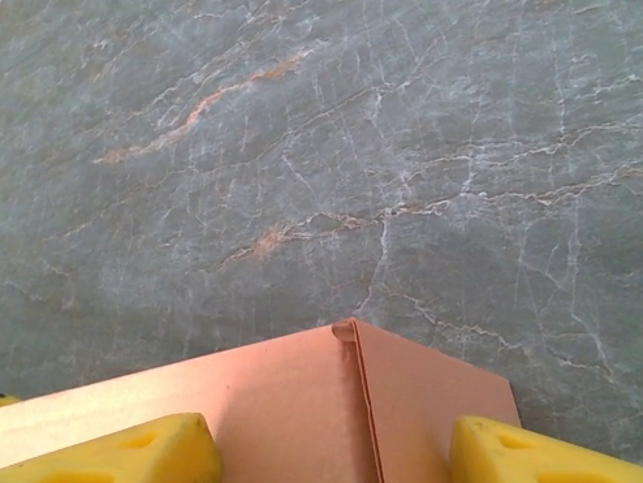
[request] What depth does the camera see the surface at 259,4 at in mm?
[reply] In this image, the depth of the surface at 259,4 is roughly 306 mm.
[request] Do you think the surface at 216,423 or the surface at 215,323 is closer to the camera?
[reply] In the comparison between the surface at 216,423 and the surface at 215,323, the closer to the camera is the surface at 216,423.
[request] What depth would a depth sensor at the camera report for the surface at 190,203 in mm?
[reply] The camera sees the surface at 190,203 at a depth of 280 mm.
